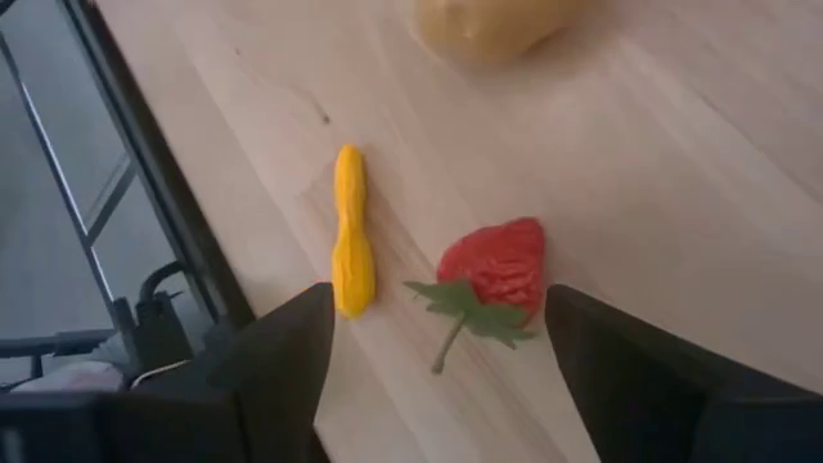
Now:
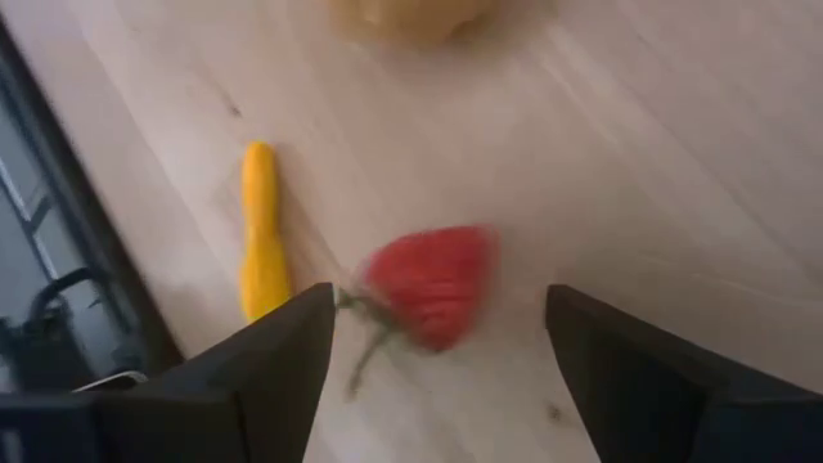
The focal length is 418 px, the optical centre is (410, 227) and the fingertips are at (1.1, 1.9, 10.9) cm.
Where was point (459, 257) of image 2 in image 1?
[523, 246]
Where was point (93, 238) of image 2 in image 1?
[188, 235]
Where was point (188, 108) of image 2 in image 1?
[282, 118]
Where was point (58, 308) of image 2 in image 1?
[163, 293]
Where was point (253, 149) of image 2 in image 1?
[345, 153]
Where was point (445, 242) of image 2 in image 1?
[510, 233]
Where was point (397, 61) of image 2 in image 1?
[478, 74]
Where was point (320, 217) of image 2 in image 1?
[404, 212]
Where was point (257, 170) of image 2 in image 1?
[348, 171]
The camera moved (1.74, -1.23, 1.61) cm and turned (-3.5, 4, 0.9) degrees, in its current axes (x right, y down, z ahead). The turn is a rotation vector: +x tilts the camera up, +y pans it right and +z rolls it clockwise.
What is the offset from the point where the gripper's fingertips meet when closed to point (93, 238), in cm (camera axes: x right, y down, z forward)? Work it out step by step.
Match in image 1: (188, 235)
Lens distortion: small
With the camera's turn undone = (188, 235) rotated by (3.5, -4, -0.9) degrees = (149, 213)
Shift in x = 149 - 93 = 56 px
Pixels from centre = 149 - 410 = -261 px
Depth = (focal length × move right - pixels from centre × move ahead) / shift = (418 × 1.74 - (-261) × 1.61) / 56 = (727.32 - (-420.21)) / 56 = 1147.53 / 56 = 20.5 cm
Right of the camera ≈ -15.8 cm
Down from the camera ≈ 0.6 cm
Offset = (right, down, depth) - fingertips = (-15.8, 0.6, 20.5) - (1.1, 1.9, 10.9) = (-16.9, -1.3, 9.6) cm
Would the fingertips close on that exact spot? no
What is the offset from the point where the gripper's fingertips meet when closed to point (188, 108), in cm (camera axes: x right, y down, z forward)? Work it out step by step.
Match in image 1: (282, 118)
Lens distortion: small
With the camera's turn undone = (282, 118) rotated by (3.5, -4, -0.9) degrees = (245, 90)
Shift in x = 245 - 188 = 57 px
Pixels from centre = 245 - 410 = -165 px
Depth = (focal length × move right - pixels from centre × move ahead) / shift = (418 × 1.74 - (-165) × 1.61) / 57 = (727.32 - (-265.65)) / 57 = 992.97 / 57 = 17.4 cm
Right of the camera = (x - centre x) × depth / focal length = (188 - 410) × 17.4 / 418 = -9.2 cm
Down from the camera = (y - centre y) × depth / focal length = (108 - 227) × 17.4 / 418 = -5.0 cm
Offset = (right, down, depth) - fingertips = (-9.2, -5.0, 17.4) - (1.1, 1.9, 10.9) = (-10.3, -6.9, 6.5) cm
Would the fingertips close on that exact spot? no
